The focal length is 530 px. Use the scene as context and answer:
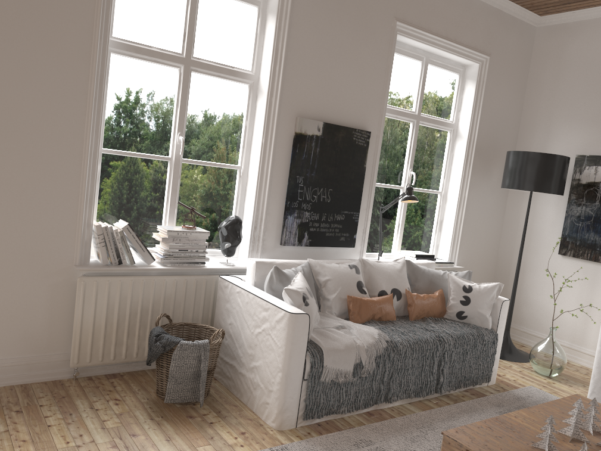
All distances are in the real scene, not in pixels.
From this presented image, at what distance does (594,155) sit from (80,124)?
4122 millimetres

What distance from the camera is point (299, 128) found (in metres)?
3.68

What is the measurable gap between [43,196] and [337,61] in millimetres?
2180

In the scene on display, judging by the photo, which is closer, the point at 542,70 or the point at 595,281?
the point at 595,281

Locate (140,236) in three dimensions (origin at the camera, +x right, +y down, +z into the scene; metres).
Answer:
(-1.03, 0.07, 3.40)

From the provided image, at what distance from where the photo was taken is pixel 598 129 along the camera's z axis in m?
4.60

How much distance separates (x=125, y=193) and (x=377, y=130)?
6.48 ft

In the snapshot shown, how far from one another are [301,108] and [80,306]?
1.93 meters

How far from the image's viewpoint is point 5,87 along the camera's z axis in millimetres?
2666

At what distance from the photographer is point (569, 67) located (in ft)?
15.9

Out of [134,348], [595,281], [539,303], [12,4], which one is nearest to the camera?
[12,4]

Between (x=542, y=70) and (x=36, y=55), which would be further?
(x=542, y=70)

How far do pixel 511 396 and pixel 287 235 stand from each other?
1.92m

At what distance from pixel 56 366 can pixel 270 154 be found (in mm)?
1855

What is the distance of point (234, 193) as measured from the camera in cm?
375

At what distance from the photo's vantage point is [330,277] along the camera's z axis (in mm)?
3452

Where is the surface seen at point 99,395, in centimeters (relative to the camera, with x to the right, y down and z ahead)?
(-110, 93, 289)

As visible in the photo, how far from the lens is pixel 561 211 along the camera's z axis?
191 inches

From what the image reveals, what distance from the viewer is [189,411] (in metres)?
2.85

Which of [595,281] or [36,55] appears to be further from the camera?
[595,281]

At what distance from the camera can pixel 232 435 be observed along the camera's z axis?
8.72 feet

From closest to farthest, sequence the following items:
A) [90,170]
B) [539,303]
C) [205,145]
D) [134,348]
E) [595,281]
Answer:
[90,170], [134,348], [205,145], [595,281], [539,303]

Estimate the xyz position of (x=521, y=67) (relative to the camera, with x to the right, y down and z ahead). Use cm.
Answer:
(212, -152, 508)
